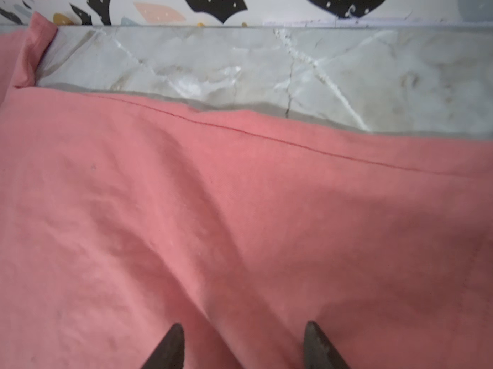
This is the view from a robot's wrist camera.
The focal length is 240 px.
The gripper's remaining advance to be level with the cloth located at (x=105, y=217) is 7.3 centimeters.
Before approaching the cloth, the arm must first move 8.9 centimeters to the left and 0.7 centimeters up.
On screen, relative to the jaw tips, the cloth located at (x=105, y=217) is higher.
